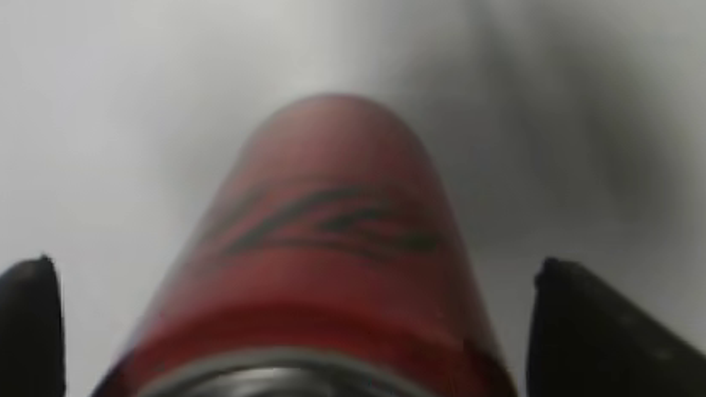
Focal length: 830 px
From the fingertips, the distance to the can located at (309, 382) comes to 3.6 cm.
